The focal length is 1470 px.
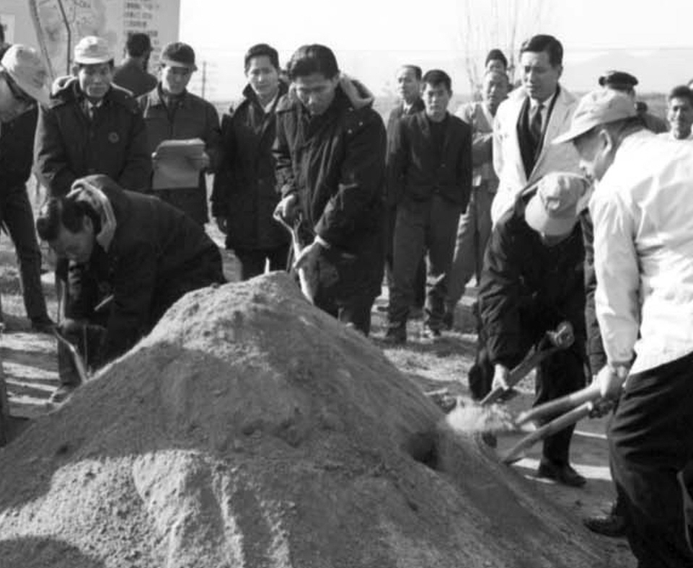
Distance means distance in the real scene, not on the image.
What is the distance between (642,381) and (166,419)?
1658mm

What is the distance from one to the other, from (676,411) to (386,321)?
6142 mm

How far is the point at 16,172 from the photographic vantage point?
9.62 metres

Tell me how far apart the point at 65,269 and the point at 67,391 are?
81 centimetres

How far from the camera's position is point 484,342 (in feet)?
22.7

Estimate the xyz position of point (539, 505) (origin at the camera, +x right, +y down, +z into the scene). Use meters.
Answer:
(0.75, 0.87, 5.85)

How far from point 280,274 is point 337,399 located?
860mm

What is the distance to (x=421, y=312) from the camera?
1176 centimetres

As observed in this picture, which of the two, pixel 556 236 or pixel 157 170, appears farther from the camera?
pixel 157 170

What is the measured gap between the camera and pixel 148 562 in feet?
15.7

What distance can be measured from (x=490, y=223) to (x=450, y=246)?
0.80 m

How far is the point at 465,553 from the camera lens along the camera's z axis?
5.07 meters

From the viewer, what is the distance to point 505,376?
6.64 metres

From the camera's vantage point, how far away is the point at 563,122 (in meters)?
7.33

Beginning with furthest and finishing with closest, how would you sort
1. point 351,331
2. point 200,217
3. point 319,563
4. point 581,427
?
point 200,217 > point 581,427 > point 351,331 > point 319,563

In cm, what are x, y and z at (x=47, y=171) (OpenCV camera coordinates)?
(-178, -67, 867)

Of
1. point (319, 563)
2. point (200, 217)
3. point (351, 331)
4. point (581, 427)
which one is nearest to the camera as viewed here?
point (319, 563)

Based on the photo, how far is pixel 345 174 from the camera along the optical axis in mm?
8175

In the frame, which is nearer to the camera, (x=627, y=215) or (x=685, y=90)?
(x=627, y=215)

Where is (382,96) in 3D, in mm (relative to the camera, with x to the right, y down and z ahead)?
(1201, -6238, 48895)

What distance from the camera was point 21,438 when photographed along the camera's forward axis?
5554 millimetres

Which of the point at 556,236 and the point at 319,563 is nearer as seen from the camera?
the point at 319,563

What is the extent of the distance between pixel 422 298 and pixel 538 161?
4723 mm
